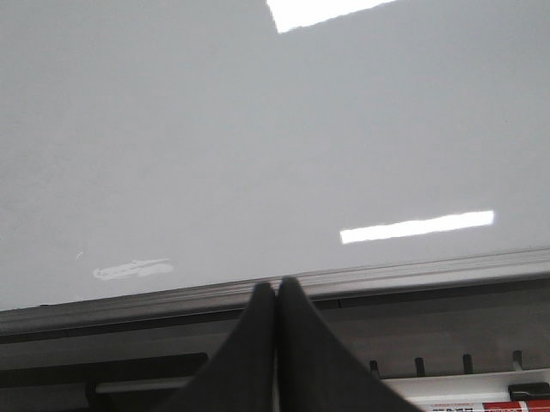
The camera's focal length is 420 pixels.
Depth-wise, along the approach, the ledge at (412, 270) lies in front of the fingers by 16 centimetres.
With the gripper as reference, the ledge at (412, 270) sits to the right.
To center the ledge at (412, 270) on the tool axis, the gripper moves 10 centimetres right and 8 centimetres down.
